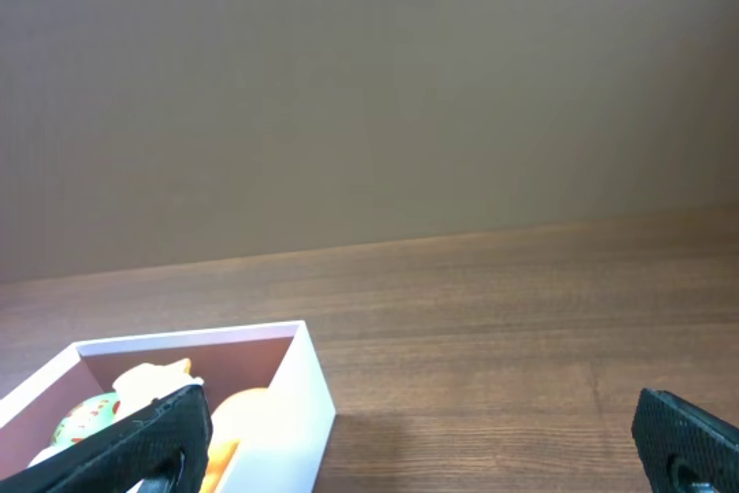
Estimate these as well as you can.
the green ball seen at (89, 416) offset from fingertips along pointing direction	15.2 centimeters.
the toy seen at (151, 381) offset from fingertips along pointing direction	15.0 centimeters.
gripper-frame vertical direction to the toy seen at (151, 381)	Down.
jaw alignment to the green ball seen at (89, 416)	23.7 centimeters left, 16.1 centimeters down.
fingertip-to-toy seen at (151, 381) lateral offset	18.5 centimeters left.
